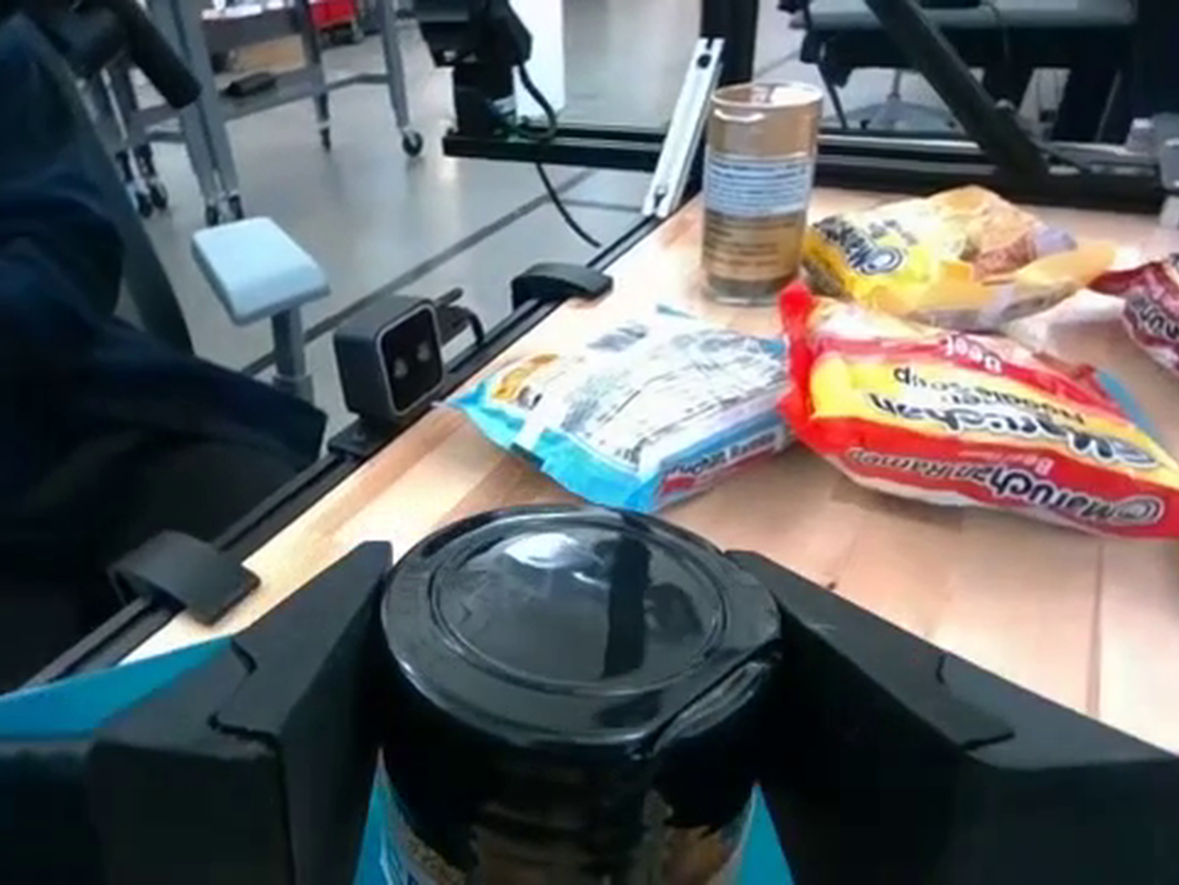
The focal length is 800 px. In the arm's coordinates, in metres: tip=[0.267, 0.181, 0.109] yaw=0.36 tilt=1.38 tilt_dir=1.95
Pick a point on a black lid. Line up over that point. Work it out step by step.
Black lid: pixel (435, 736)
Going straight down, the gripper lands at: (564, 581)
Error right in the picture ≈ -0.015 m
Error up in the picture ≈ -0.033 m
Picture right, in the arm's axes = (cos(yaw), sin(yaw)) = (cos(0.36), sin(0.36)) = (0.936, 0.352)
Picture up, in the arm's axes = (-sin(yaw), cos(yaw)) = (-0.352, 0.936)
Move = error right · picture right + error up · picture up = -0.015 · (0.936, 0.352) + (-0.033) · (-0.352, 0.936) = (-0.002, -0.036) m
Target = tip + move = (0.267, 0.181) + (-0.002, -0.036) = (0.265, 0.145) m
Distance to move = √((-0.002)² + (-0.036)²) = 0.036 m
Already lined up (within 0.02 m)? 0.036 ≥ 0.02, so no
